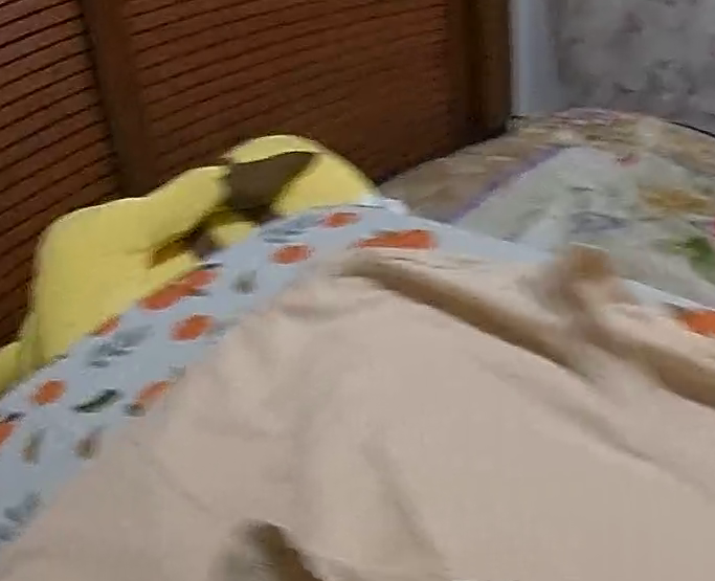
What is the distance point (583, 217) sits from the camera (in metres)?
0.880

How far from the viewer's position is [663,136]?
117.8 centimetres

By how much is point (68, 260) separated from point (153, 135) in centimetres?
38.7

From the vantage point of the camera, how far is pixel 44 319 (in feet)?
1.657

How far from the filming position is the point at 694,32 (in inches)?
68.34

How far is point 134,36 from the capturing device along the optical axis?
0.784 m

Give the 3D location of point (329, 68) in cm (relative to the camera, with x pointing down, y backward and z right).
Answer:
(-36.4, -105.8, -5.5)

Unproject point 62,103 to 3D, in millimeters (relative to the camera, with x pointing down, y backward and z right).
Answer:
(-242, -740, -356)

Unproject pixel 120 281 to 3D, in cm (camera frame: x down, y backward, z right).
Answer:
(-1.5, -52.6, -19.2)

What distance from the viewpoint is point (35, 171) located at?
29.11 inches

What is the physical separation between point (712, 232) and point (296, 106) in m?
0.636

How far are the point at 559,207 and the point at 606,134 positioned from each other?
0.352m

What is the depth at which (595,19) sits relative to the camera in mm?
1970

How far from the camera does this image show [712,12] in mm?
1666

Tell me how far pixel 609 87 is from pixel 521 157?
1.203m

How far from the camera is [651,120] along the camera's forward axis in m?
1.244

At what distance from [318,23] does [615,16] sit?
131.6cm

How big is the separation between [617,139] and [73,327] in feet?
3.248
